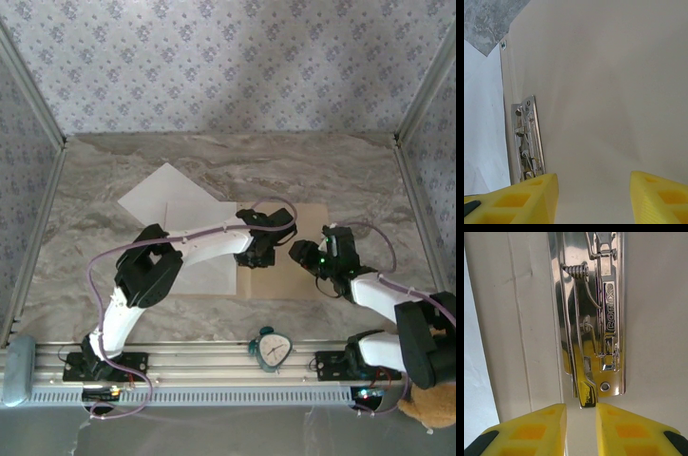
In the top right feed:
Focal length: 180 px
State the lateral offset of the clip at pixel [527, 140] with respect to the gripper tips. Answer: 2.7 inches left
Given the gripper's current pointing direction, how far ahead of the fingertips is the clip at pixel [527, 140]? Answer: 3.6 inches
